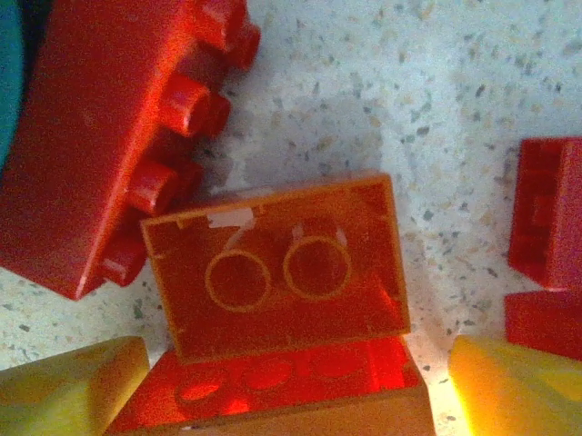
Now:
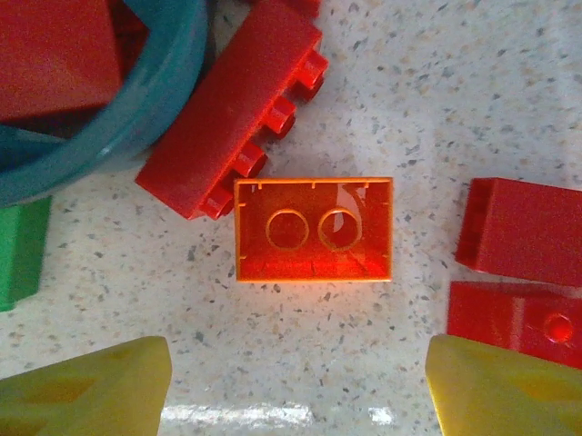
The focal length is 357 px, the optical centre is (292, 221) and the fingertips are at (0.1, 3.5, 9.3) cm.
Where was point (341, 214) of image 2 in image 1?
[315, 244]
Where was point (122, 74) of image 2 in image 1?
out of view
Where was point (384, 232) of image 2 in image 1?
[387, 260]
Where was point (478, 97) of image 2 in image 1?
[518, 5]
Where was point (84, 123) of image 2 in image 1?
out of view
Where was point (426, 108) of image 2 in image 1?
[434, 41]
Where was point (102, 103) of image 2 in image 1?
out of view
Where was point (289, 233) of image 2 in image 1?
[243, 284]
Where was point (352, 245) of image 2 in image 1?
[342, 285]
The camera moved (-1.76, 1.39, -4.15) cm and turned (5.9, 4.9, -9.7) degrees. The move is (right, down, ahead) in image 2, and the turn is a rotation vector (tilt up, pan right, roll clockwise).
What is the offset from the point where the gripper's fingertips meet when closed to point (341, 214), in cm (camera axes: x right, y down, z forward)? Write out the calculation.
In image 1: (315, 244)
Lens distortion: small
With the camera's turn undone = (315, 244) rotated by (-5.9, -4.9, 9.7) degrees = (277, 282)
Parallax in y = 282 - 214 = 68 px
Pixels from centre = 282 - 221 = 61 px
Depth = (focal length * move down - pixels from centre * move ahead) / parallax = (357 * 1.39 - 61 * (-4.15)) / 68 = (496.23 - (-253.15)) / 68 = 749.38 / 68 = 11.0 cm
Right of the camera = (x - centre x) * depth / focal length = (341 - 292) * 11.0 / 357 = 1.5 cm
Down from the camera = (y - centre y) * depth / focal length = (214 - 221) * 11.0 / 357 = -0.2 cm
From the fingertips = (right, down, depth) - fingertips = (1.5, -0.2, 11.0) - (0.1, 3.5, 9.3) = (1.4, -3.7, 1.7) cm
If I closed now, would that point be between the fingertips? no
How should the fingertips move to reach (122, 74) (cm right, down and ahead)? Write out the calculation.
In image 1: out of view, so can't triangulate
Depth ~ 9.5 cm
Right of the camera = (x - centre x) * depth / focal length = (122 - 292) * 9.5 / 357 = -4.5 cm
Down from the camera = (y - centre y) * depth / focal length = (74 - 221) * 9.5 / 357 = -3.9 cm
From the fingertips = (right, down, depth) - fingertips = (-4.5, -3.9, 9.5) - (0.1, 3.5, 9.3) = (-4.6, -7.4, 0.2) cm
If I closed now, would that point be between the fingertips? no
